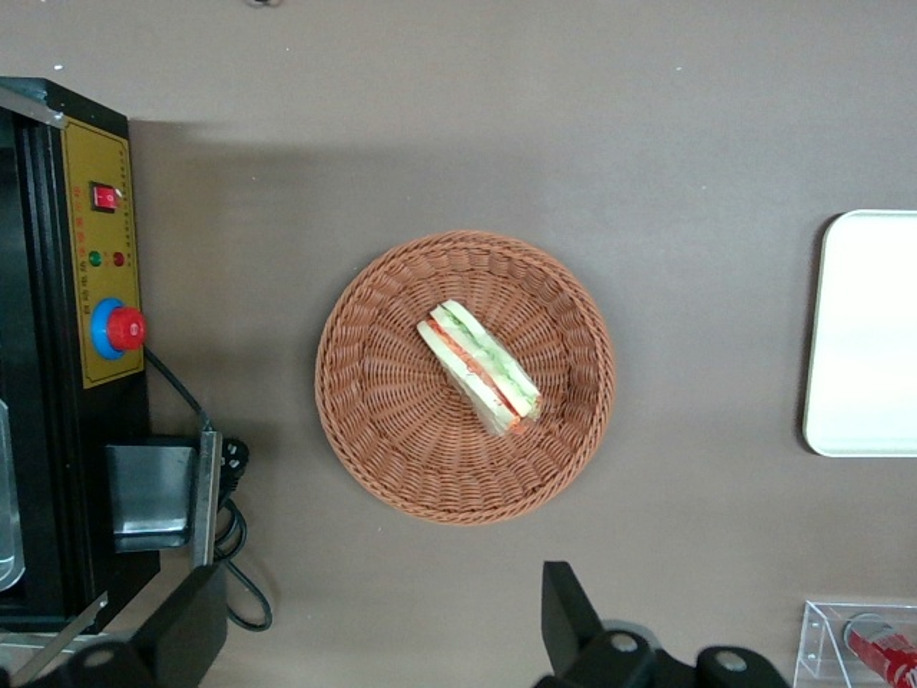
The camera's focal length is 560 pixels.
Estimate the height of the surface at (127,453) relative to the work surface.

2.8in

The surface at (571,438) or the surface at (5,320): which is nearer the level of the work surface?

the surface at (571,438)

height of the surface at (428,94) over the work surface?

0.0in

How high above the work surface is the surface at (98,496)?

3.8in

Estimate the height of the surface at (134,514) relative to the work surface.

2.6in

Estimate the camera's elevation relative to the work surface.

23.1in

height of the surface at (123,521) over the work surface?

2.8in

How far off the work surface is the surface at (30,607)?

5.5in

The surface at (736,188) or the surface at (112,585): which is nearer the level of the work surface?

the surface at (736,188)

